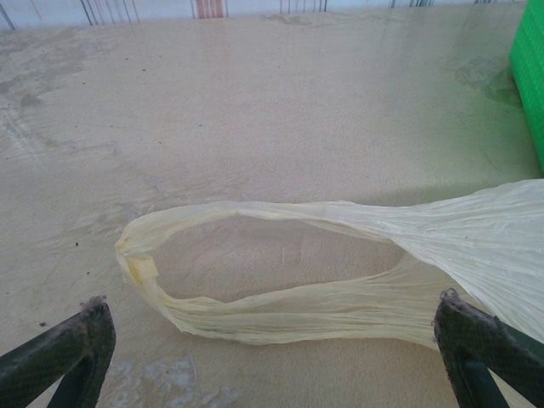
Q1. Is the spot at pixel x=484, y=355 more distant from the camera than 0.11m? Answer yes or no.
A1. no

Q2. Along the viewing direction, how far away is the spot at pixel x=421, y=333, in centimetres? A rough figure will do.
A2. 15cm

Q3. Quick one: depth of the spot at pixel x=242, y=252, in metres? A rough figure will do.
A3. 0.18m

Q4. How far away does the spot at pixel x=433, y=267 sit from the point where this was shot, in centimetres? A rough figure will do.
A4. 17cm

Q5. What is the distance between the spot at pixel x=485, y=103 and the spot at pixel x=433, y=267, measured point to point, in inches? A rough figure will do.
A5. 7in

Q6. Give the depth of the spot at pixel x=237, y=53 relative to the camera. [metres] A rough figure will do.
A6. 0.31m

